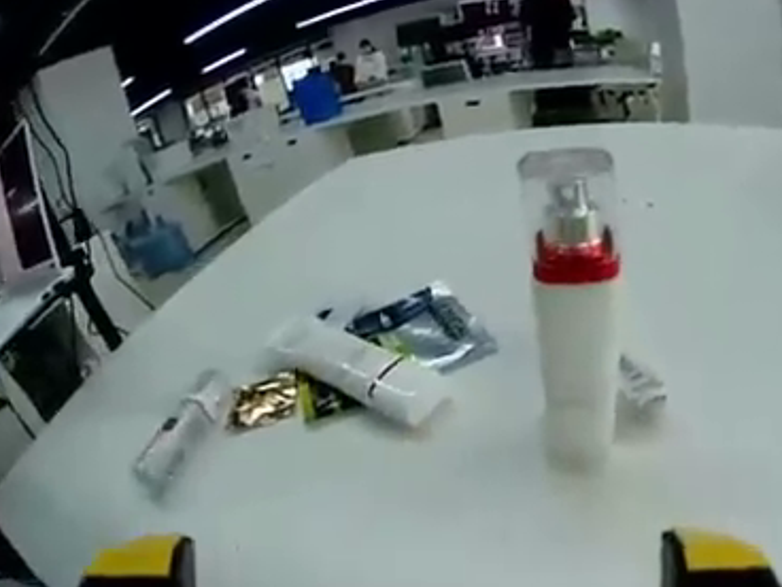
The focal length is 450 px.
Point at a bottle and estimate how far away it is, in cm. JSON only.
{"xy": [566, 183], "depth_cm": 15.9}
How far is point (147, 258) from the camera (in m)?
3.17
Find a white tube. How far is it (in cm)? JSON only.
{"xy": [385, 381], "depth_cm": 29.8}
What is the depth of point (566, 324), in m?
0.18
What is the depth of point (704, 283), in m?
0.34
